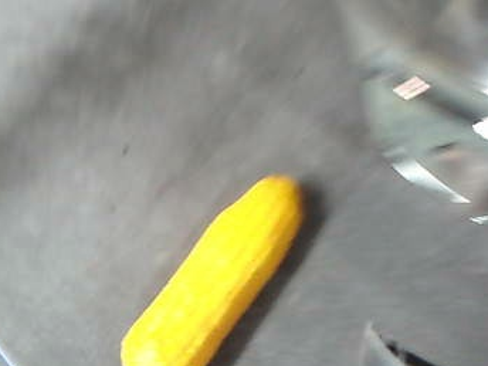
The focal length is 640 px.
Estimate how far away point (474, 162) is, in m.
0.226
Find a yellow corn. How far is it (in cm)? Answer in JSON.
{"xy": [176, 335], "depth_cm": 32.3}
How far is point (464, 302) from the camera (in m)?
0.302
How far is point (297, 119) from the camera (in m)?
0.377
